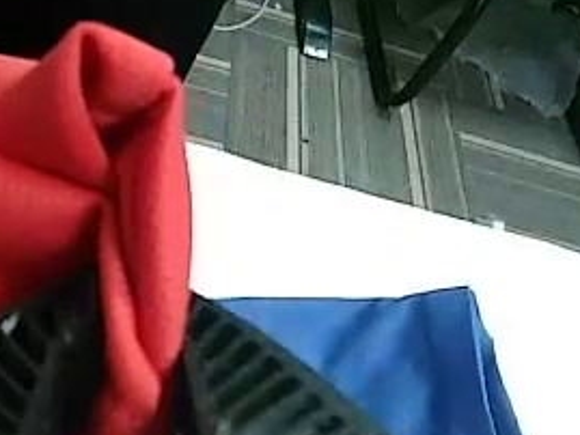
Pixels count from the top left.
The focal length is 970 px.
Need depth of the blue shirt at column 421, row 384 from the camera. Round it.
17 inches
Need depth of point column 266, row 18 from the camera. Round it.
82 inches
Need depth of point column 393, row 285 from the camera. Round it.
22 inches
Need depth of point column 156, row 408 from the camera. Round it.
5 inches
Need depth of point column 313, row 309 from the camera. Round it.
18 inches
